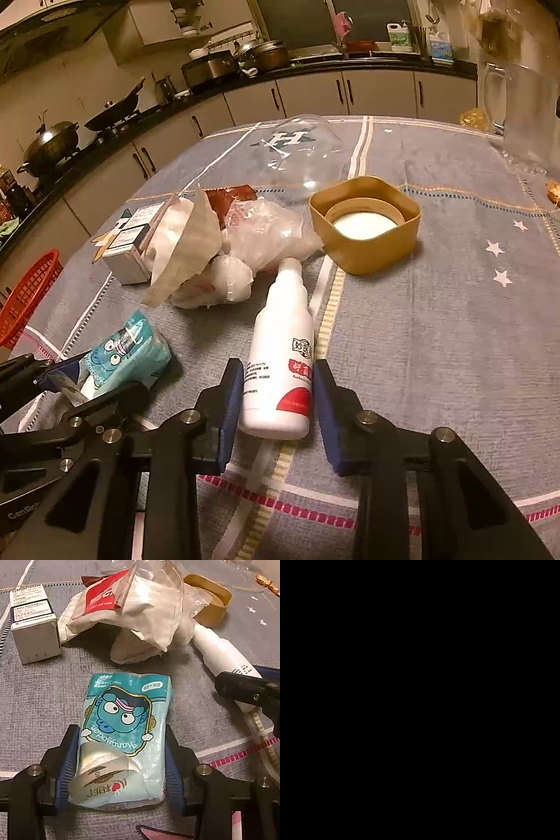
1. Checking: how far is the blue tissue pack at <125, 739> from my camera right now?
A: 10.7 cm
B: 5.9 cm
A
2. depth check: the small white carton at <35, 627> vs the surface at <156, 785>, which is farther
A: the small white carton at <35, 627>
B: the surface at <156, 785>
A
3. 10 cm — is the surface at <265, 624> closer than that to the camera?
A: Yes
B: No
B
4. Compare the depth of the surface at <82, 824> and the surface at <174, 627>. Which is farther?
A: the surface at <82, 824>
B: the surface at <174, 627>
B
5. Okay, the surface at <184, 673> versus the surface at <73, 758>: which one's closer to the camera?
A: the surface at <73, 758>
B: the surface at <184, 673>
A
